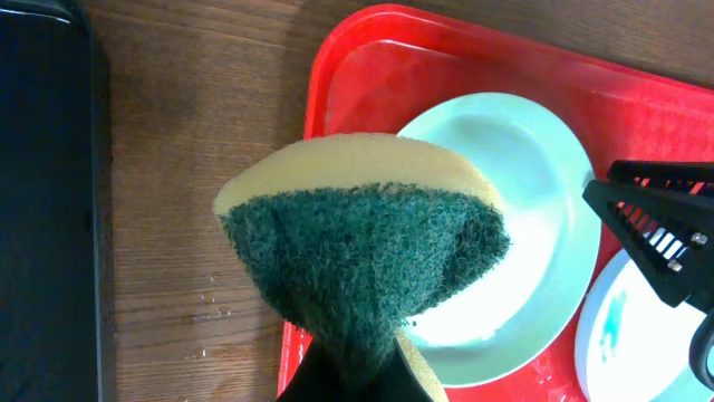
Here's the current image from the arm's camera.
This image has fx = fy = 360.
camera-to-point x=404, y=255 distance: 6.8 centimeters
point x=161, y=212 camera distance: 19.1 centimeters
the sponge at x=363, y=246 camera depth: 6.6 centimeters
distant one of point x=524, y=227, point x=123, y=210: Point x=524, y=227
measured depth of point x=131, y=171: 18.4 centimeters
